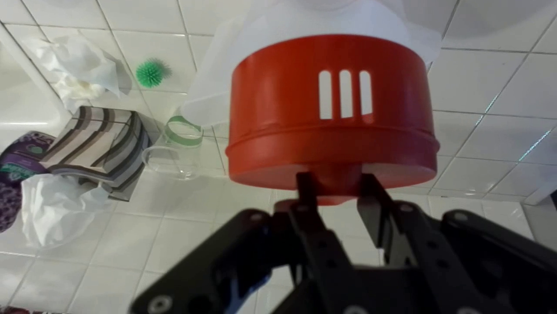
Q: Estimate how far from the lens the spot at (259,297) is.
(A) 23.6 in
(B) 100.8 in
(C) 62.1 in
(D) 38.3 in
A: A
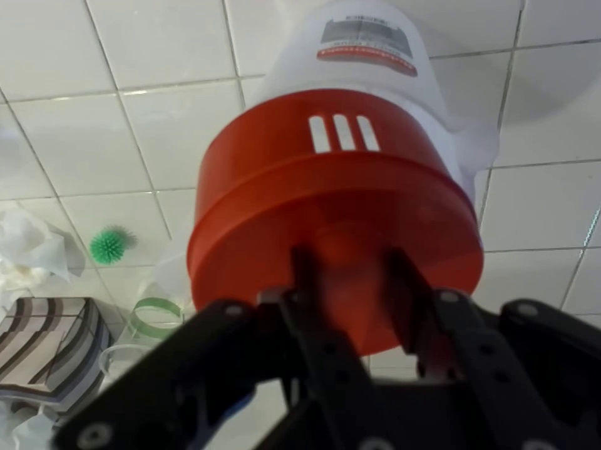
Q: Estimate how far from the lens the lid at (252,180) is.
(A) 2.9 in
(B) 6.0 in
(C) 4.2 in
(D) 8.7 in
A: B
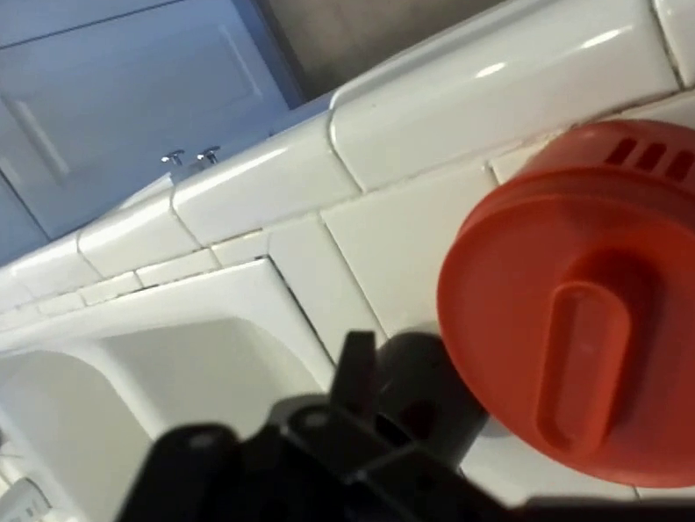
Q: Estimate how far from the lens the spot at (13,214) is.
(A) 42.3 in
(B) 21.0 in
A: A
